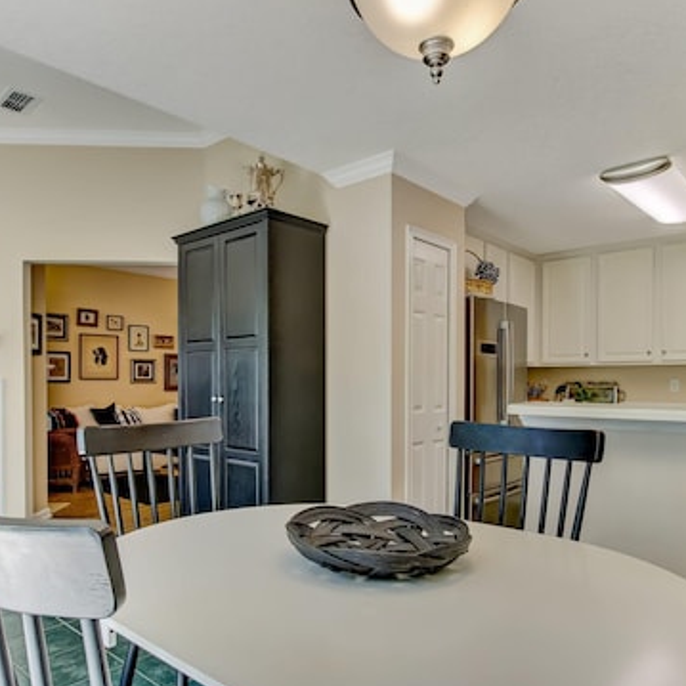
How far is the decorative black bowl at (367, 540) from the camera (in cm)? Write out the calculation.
Edges: (288, 540), (472, 540)
Actual size ≈ 37.5 cm
Apparent size = 472 − 288 = 184 px
Focal length ≈ 570 px
Distance = focal length × actual size ÷ apparent size = 570 × 37.5 ÷ 184 = 116.2 cm
